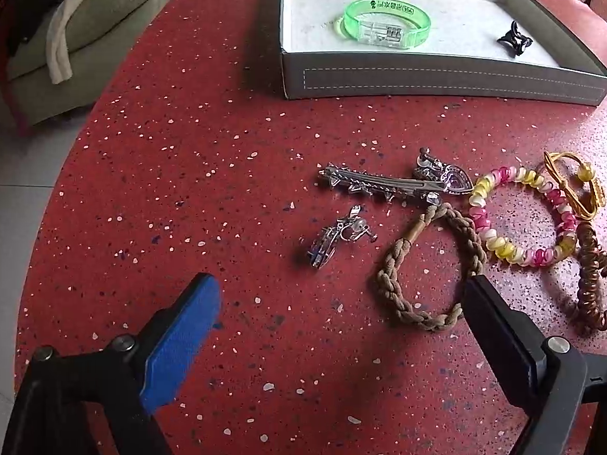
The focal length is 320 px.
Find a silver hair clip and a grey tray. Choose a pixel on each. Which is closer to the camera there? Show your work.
Silver hair clip: at (352, 225), depth ≈ 14.2 cm
Grey tray: at (470, 7), depth ≈ 30.8 cm
Depths: 14.2 < 30.8
Answer: silver hair clip
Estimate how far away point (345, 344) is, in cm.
12.0
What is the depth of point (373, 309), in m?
0.129
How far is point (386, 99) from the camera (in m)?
0.203
